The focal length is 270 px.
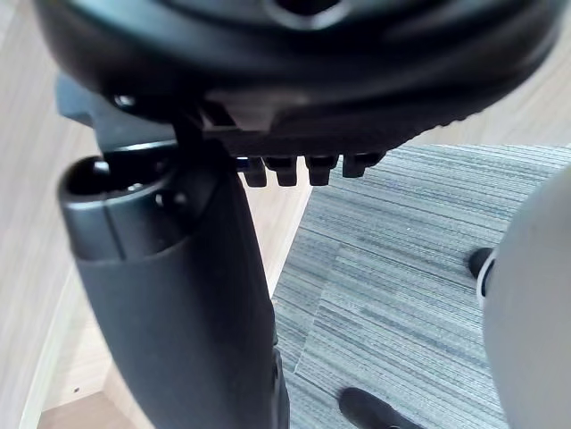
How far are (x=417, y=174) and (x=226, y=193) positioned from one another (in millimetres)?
610

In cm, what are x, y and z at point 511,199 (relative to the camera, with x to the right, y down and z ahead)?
(42.5, -3.5, 52.0)

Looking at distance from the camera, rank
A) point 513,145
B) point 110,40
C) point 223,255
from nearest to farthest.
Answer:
point 110,40
point 223,255
point 513,145

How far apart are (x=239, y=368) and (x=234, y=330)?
11 mm

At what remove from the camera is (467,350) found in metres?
0.505

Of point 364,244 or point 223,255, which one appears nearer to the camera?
point 223,255

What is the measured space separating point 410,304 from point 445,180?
0.268 m

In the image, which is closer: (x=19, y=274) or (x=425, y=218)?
(x=19, y=274)

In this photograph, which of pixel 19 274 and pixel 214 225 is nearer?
pixel 214 225

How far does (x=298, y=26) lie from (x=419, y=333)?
0.617m

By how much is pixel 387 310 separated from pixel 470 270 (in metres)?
0.178

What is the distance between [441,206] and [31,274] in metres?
0.650

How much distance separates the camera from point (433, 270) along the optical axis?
1.798 feet

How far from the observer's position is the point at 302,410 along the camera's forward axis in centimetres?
60.0

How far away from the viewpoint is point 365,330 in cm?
57.8

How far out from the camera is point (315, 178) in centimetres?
14.1

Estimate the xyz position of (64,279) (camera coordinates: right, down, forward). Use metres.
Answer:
(-0.209, 0.056, 0.248)

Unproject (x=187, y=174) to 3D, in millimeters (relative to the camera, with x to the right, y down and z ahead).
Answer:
(-20, -9, 53)

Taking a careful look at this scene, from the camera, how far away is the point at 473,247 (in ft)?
1.737

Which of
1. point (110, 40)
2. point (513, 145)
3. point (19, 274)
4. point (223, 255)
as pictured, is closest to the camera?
point (110, 40)

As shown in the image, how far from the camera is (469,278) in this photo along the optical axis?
52.3cm

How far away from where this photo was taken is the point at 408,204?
23.15 inches

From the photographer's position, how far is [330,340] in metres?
0.602
